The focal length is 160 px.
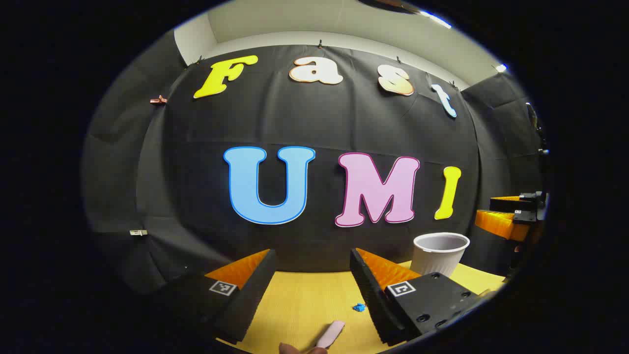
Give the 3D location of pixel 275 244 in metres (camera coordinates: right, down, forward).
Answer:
(-0.146, 0.279, 0.545)

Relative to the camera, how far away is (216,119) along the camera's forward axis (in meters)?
0.505

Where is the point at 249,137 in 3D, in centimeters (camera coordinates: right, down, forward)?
(-22.9, -17.1, 51.0)

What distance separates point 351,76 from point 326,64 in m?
0.144

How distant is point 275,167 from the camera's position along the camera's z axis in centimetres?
51.4

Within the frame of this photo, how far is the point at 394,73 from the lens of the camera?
51.6 centimetres

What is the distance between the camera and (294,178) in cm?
51.6

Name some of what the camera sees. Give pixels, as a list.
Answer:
- pale pink handle [330,335]
- yellow desktop [300,304]
- white ribbed garbage bin [438,253]

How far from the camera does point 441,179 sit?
1.792 ft

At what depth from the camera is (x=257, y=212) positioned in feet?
1.682

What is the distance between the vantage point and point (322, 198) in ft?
1.736

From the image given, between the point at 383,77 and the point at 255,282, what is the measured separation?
82.7 centimetres

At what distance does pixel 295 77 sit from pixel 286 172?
468 millimetres

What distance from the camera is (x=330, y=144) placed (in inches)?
20.64

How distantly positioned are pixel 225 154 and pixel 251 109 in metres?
0.220
